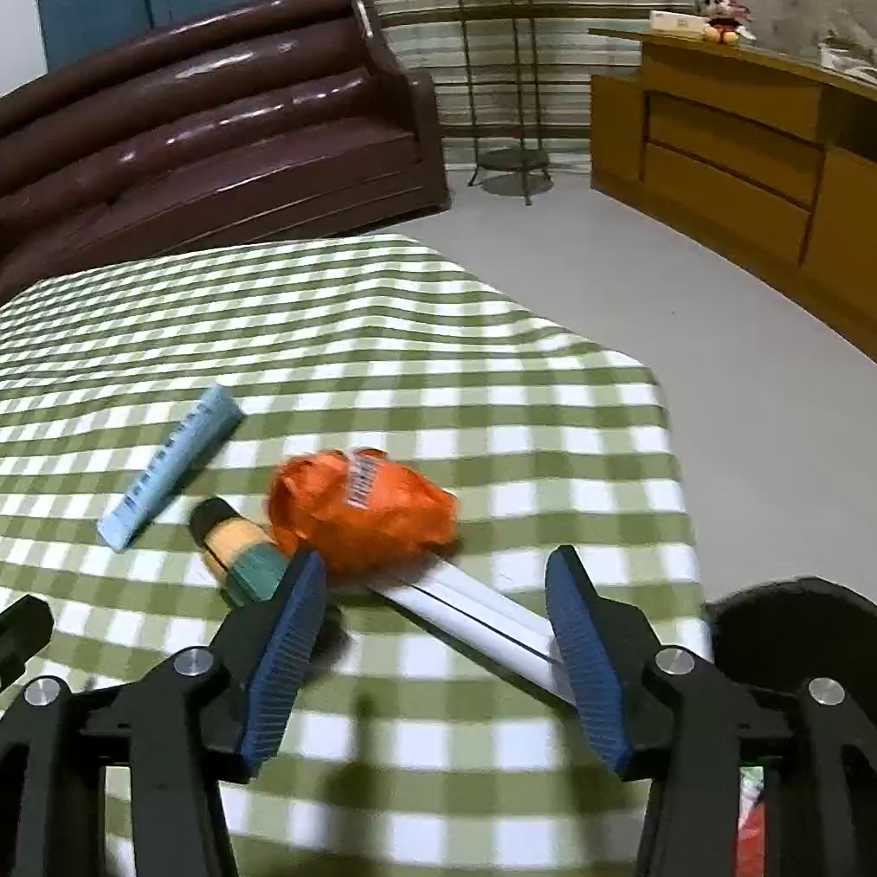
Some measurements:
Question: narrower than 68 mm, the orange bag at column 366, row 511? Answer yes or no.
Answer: yes

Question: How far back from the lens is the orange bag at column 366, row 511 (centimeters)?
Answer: 15.1 cm

